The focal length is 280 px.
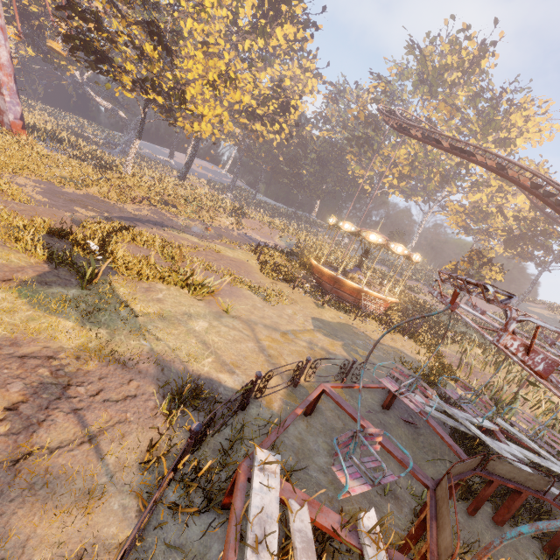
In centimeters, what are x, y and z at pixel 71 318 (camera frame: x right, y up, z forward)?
(-461, -86, 619)

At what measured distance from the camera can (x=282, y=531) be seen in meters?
3.87

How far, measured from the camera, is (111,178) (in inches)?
942

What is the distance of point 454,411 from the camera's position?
7766 millimetres

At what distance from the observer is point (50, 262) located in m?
7.96

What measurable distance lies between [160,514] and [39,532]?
46.7 inches

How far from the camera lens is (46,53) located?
42.4 m

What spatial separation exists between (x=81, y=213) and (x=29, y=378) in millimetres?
13815

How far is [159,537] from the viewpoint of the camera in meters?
3.23

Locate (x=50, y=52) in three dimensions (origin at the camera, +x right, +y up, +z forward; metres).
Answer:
(-34.48, 34.08, 42.03)

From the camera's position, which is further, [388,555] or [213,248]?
[213,248]

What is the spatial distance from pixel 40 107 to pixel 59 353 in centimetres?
9968

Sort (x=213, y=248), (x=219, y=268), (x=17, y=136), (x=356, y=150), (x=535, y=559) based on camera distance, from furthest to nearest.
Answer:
(x=356, y=150) → (x=17, y=136) → (x=213, y=248) → (x=219, y=268) → (x=535, y=559)

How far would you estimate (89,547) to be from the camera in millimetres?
2904

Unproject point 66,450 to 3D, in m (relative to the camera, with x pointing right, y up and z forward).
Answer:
(-2.79, -2.22, 3.65)

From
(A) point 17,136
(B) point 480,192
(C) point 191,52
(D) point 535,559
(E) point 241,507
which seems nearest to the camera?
(E) point 241,507

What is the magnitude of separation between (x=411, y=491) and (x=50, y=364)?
292 inches

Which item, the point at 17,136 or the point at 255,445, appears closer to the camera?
the point at 255,445

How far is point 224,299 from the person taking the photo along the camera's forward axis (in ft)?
35.8

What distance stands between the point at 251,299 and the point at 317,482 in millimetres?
8082

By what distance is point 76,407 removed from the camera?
4293 millimetres

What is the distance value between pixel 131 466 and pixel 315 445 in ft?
11.7

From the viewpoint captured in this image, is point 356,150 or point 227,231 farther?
point 356,150
